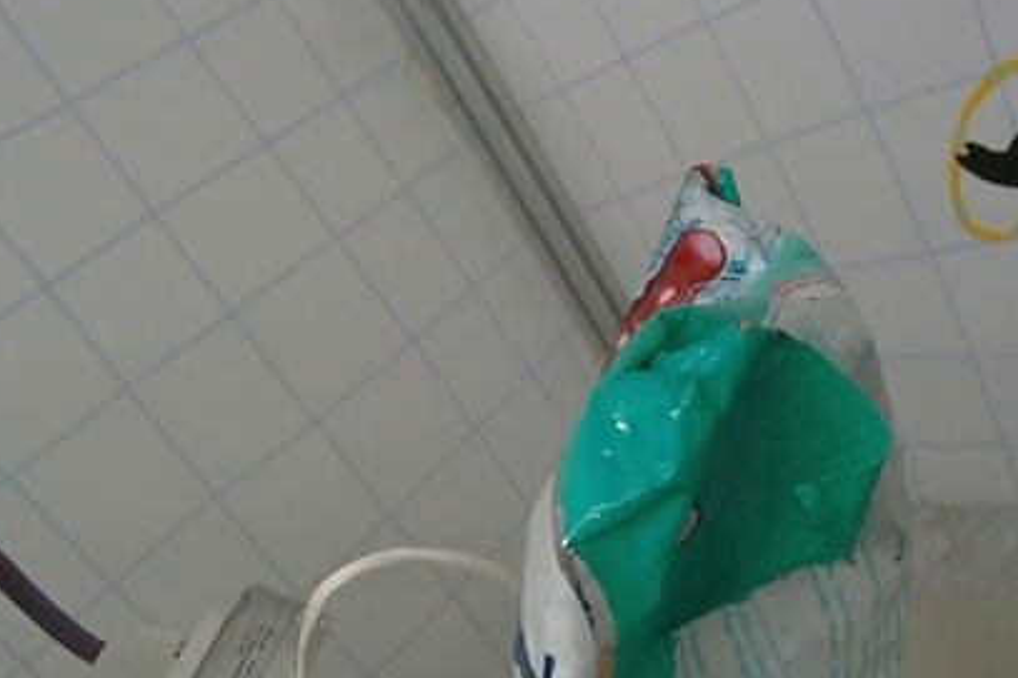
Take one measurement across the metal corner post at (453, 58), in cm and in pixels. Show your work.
Actual size ~ 4.7 cm
Edge pixels: (425, 76), (481, 42)
Size in pixels = sqrt((481 - 425)**2 + (76 - 42)**2) = 66 px
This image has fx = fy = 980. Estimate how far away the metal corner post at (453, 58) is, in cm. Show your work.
Depth = focal length * actual size / size in pixels = 980 * 4.7 / 66 = 69.8 cm
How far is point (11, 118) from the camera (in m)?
0.53
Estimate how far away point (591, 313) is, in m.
0.78
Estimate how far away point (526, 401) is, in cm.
75.4
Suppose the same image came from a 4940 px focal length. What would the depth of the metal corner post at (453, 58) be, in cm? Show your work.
Depth = focal length * actual size / size in pixels = 4940 * 4.7 / 66 = 351.8 cm
